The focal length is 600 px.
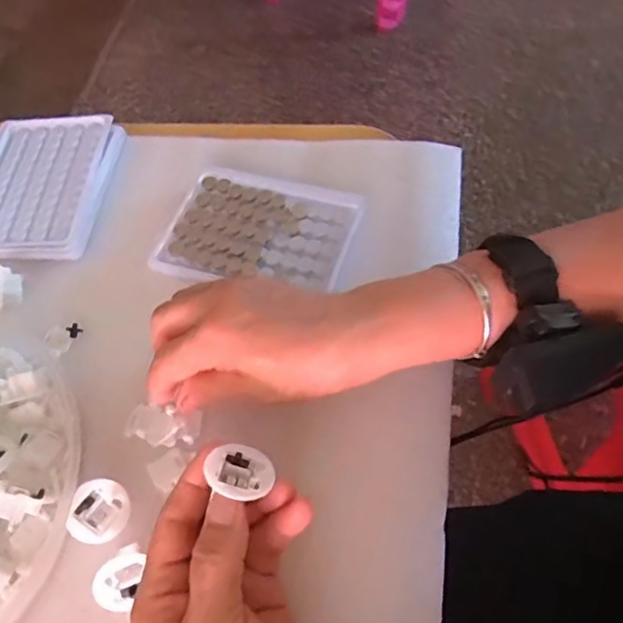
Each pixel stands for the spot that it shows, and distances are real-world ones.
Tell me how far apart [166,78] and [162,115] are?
0.130 metres

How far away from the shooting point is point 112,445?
35.1 centimetres

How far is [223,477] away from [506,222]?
1203mm

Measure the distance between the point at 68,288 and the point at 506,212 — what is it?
113.2cm

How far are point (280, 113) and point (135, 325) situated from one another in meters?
1.254

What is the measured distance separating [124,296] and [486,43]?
154.6 cm

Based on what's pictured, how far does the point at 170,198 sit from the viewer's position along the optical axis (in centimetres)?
45.3

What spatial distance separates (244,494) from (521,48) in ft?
5.617

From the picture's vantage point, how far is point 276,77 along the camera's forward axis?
1.629 metres

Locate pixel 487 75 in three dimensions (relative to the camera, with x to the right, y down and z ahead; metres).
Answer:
(0.462, -0.619, 1.563)

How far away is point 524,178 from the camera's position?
1.375 metres

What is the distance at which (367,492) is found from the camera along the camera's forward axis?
1.076ft

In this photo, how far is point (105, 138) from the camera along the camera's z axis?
47.7cm

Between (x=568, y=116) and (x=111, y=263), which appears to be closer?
(x=111, y=263)

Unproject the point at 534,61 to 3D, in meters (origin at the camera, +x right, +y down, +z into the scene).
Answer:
(0.598, -0.671, 1.598)

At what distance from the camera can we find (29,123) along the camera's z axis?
1.617 feet

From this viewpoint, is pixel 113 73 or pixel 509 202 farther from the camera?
pixel 113 73

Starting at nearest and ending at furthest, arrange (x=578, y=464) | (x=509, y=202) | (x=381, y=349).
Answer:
(x=381, y=349) → (x=578, y=464) → (x=509, y=202)

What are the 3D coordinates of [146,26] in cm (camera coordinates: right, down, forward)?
(-48.8, -84.4, 176.8)

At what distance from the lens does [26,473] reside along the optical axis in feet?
1.078

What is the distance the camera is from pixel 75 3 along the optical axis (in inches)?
71.24

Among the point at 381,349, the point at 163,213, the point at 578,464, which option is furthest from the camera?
the point at 578,464

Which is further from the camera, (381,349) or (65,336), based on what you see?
(65,336)
